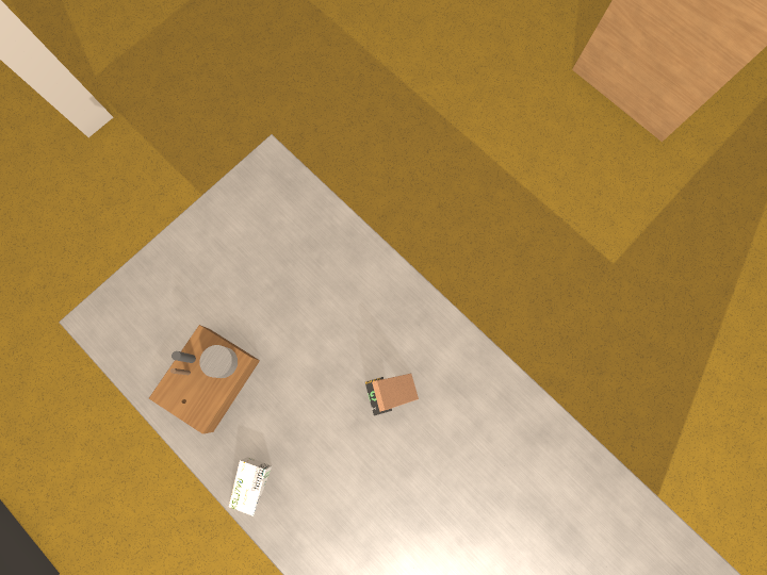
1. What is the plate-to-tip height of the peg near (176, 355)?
around 64 millimetres
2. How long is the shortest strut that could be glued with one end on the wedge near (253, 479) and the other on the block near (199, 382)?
around 73 millimetres
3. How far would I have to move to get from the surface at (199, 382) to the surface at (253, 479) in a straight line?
around 178 millimetres
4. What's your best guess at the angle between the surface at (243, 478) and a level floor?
around 30 degrees
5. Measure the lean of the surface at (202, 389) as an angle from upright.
around 90 degrees
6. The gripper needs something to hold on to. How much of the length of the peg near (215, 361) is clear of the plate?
around 33 millimetres
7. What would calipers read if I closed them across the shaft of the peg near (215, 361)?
around 51 millimetres
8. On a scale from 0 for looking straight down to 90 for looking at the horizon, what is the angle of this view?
around 12 degrees
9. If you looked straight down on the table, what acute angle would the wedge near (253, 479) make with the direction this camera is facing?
around 18 degrees
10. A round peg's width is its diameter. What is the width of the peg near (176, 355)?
around 14 millimetres
